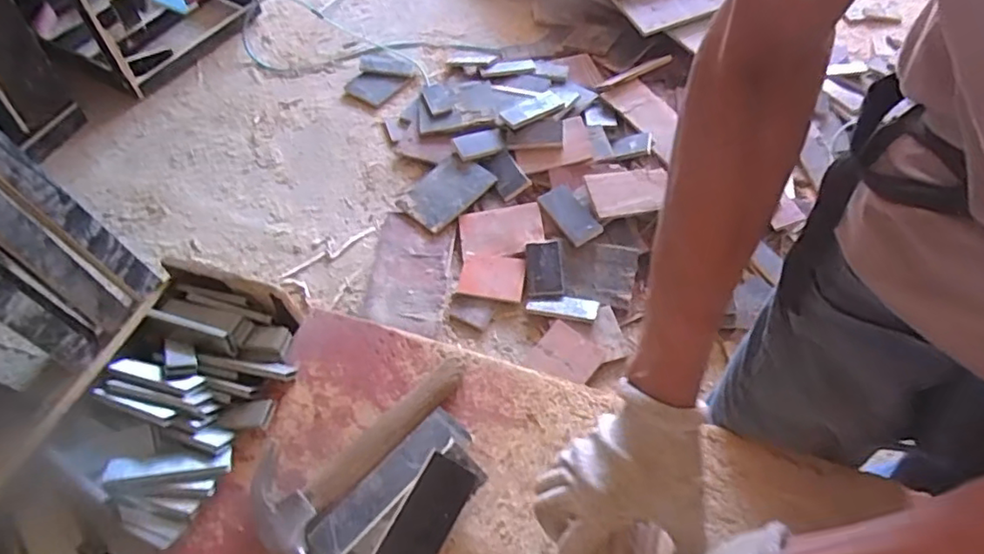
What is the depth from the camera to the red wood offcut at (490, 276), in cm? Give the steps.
Edge pixels: (460, 271), (524, 282)
True size parallel to the image plane ≈ 15.7 cm
Size in pixels = sqrt((524 - 460)^2 + (282 - 271)^2) = 65 px
Focal length ≈ 610 px
Distance from the camera = focal length * true size / size in pixels = 610 * 15.7 / 65 = 147.3 cm
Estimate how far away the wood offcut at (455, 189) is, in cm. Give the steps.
Edge pixels: (414, 219), (480, 164)
True size parallel to the image plane ≈ 22.5 cm
Size in pixels = sqrt((480 - 414)^2 + (219 - 164)^2) = 86 px
Distance from the camera = focal length * true size / size in pixels = 610 * 22.5 / 86 = 159.6 cm
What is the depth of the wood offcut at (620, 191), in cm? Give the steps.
Edge pixels: (587, 190), (667, 182)
True size parallel to the image plane ≈ 20.8 cm
Size in pixels = sqrt((667 - 587)^2 + (190 - 182)^2) = 80 px
Distance from the camera = focal length * true size / size in pixels = 610 * 20.8 / 80 = 158.6 cm
